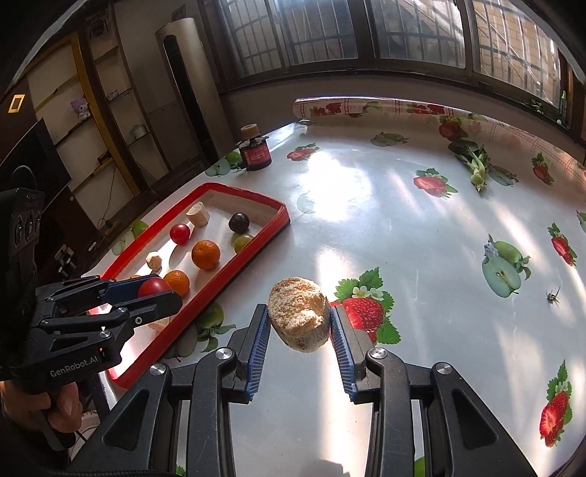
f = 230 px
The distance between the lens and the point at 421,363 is 152 mm.
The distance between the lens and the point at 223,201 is 369 mm.
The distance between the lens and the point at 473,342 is 147 mm.
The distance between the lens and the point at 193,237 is 321 mm.
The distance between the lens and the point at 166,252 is 312 mm.
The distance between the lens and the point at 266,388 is 165 mm.
